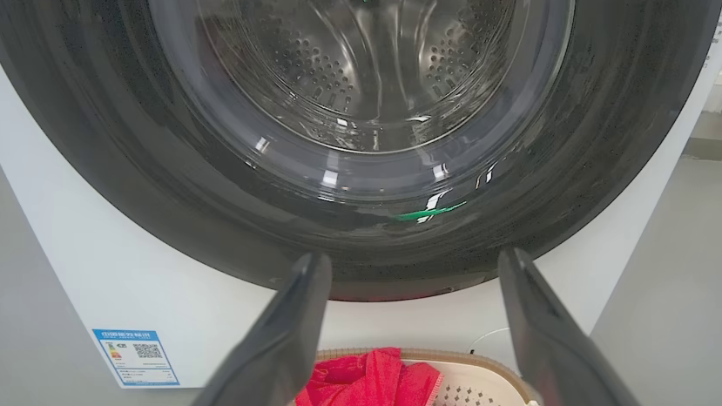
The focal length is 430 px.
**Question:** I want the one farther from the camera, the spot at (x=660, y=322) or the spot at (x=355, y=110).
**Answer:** The spot at (x=660, y=322)

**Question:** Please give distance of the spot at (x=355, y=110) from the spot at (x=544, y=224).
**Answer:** 205 millimeters

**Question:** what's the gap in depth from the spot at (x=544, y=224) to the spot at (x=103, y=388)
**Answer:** 183 millimeters

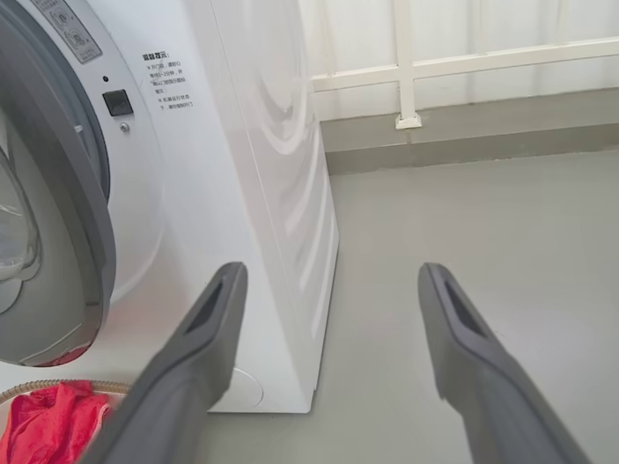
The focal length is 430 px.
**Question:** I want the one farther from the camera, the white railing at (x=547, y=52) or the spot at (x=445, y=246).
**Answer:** The white railing at (x=547, y=52)

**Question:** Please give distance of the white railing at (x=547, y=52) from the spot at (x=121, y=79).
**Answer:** 1174 millimeters

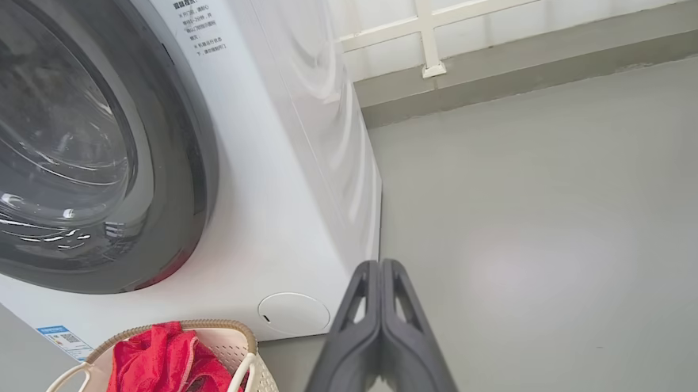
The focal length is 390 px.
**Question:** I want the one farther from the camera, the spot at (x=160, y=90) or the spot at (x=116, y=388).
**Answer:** The spot at (x=116, y=388)

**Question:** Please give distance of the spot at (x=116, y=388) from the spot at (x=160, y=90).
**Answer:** 429 millimeters

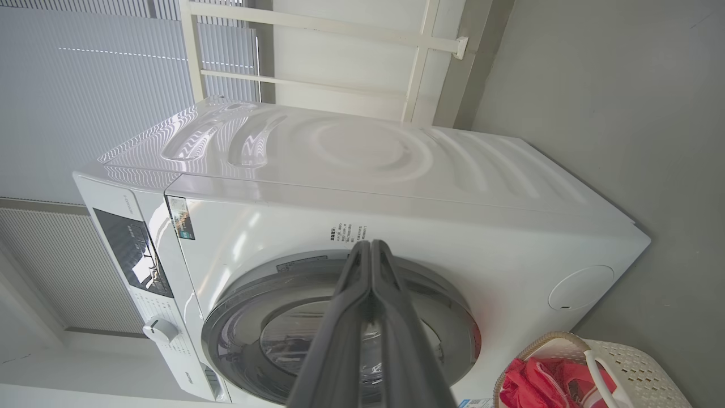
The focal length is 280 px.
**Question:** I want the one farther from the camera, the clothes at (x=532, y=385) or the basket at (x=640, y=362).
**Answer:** The clothes

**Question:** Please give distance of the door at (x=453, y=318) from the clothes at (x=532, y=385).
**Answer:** 210 millimeters

